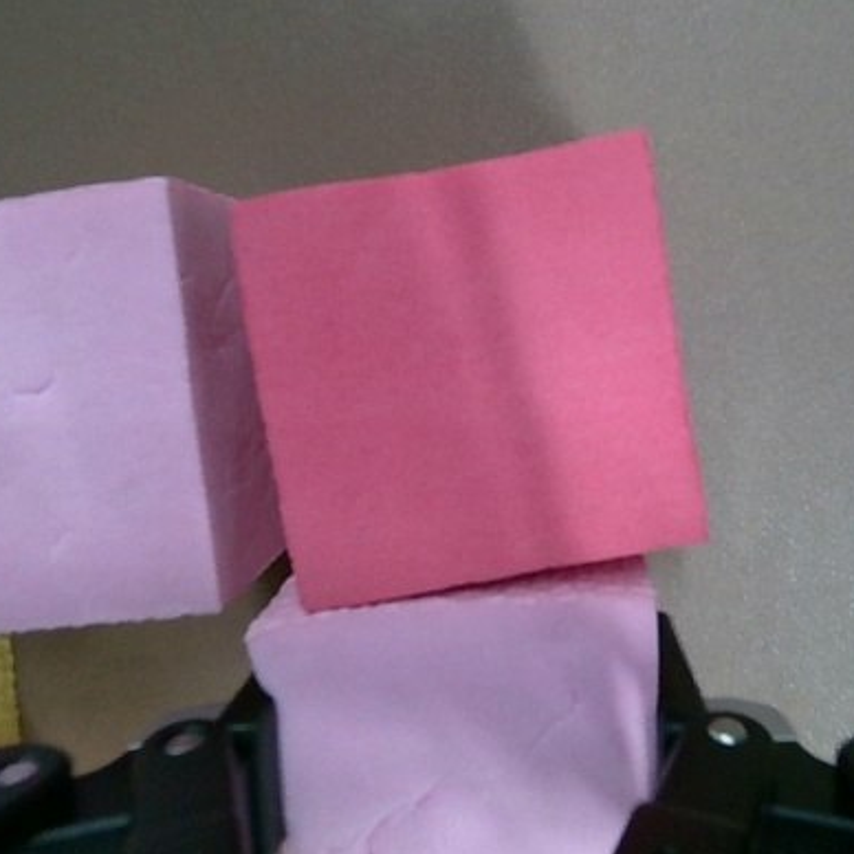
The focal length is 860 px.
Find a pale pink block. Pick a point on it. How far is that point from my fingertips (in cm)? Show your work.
Where the fingertips would meet: pixel (482, 648), depth ≈ 16.4 cm
Pale pink block: pixel (51, 456), depth ≈ 11.5 cm
Forward = object depth - fingertip depth = 11.5 - 16.4 = -4.9 cm
Right of the fingertips ≈ -5.5 cm
Down from the fingertips ≈ -4.4 cm
Total distance = sqrt(forward^2 + right^2 + down^2) = sqrt((-4.9)^2 + (-5.5)^2 + (-4.4)^2) = 8.6 cm
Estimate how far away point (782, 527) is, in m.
0.177
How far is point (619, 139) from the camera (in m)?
0.113
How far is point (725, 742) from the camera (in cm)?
11.0
